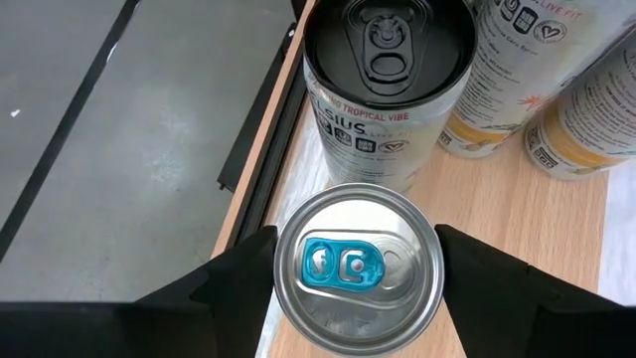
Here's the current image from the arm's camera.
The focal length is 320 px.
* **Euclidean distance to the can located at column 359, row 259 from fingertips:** 12 millimetres
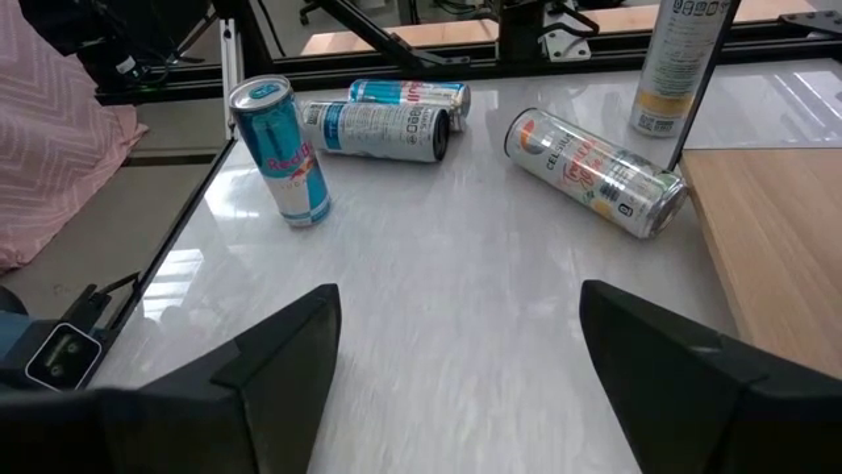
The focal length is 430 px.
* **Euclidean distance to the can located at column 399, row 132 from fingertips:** 343 millimetres
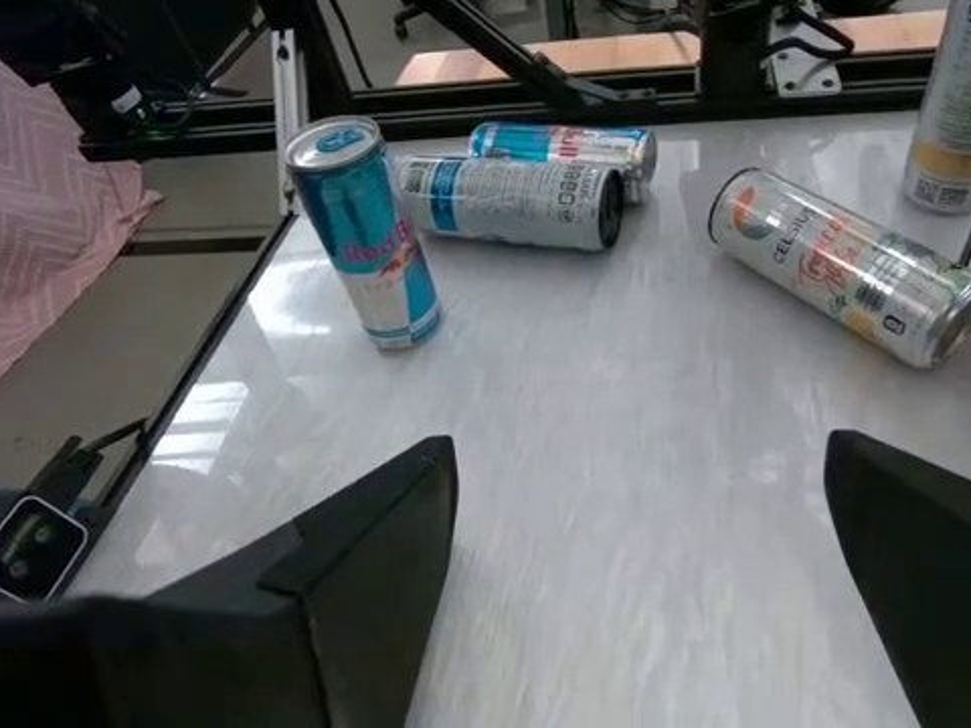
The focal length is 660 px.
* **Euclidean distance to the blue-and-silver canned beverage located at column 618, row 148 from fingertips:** 377 millimetres
